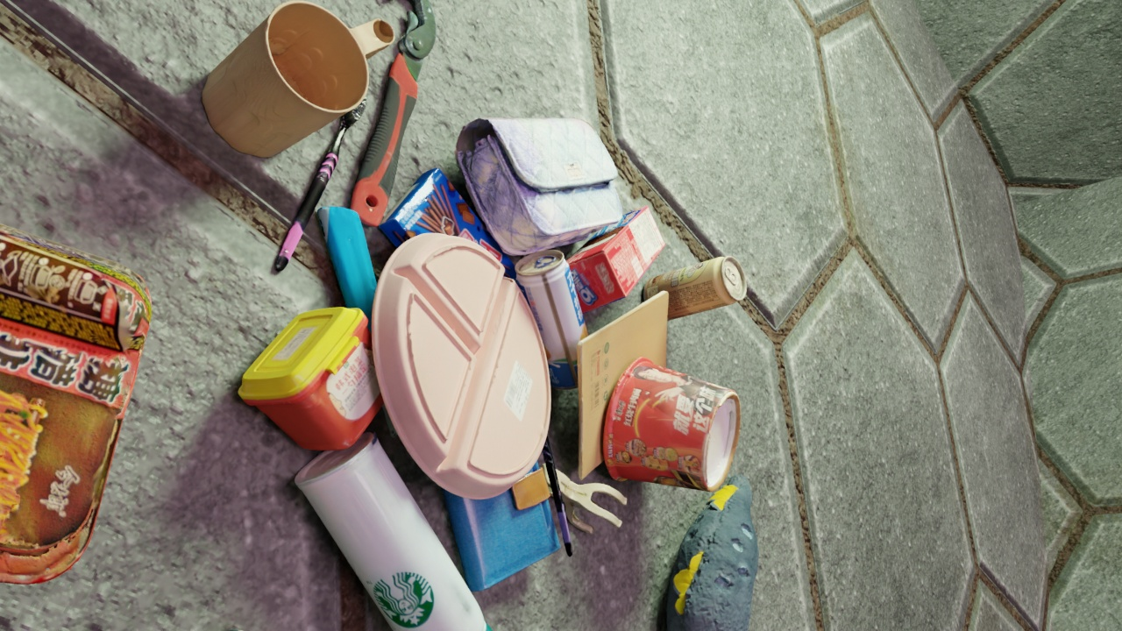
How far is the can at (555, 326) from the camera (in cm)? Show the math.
Opposite edges: (528, 254), (574, 387)
Actual span ~ 13.9 cm
Span in the image = sqrt((574 - 528)**2 + (387 - 254)**2) = 141 px
Focal length ~ 800 px
Distance = focal length * actual span / span in the image = 800 * 13.9 / 141 = 78.9 cm
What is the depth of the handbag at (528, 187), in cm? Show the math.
Opposite edges: (462, 173), (617, 173)
Actual span ~ 16.1 cm
Span in the image = 617 - 462 = 155 px
Distance = focal length * actual span / span in the image = 800 * 16.1 / 155 = 83.1 cm
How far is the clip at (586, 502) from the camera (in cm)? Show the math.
Opposite edges: (557, 479), (627, 501)
Actual span ~ 7.2 cm
Span in the image = sqrt((627 - 557)**2 + (501 - 479)**2) = 73 px
Distance = focal length * actual span / span in the image = 800 * 7.2 / 73 = 78.9 cm
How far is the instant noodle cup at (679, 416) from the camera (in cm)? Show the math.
Opposite edges: (603, 422), (740, 422)
Actual span ~ 14.5 cm
Span in the image = 740 - 603 = 137 px
Distance = focal length * actual span / span in the image = 800 * 14.5 / 137 = 84.7 cm
